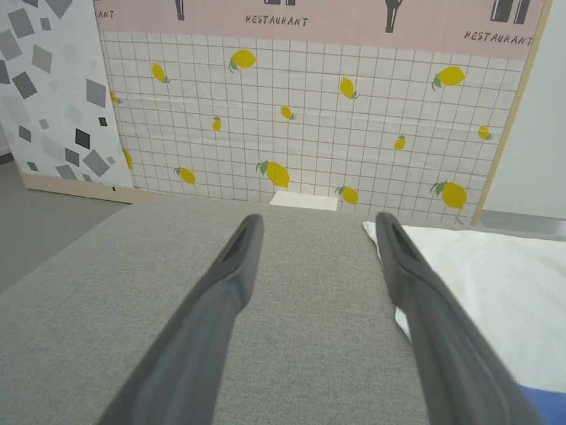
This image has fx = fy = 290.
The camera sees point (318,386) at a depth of 9 inches.
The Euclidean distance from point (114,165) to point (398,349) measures 48 inches.
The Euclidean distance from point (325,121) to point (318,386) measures 31 inches.
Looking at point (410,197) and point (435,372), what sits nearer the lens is point (435,372).
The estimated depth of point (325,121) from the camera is 35 inches.
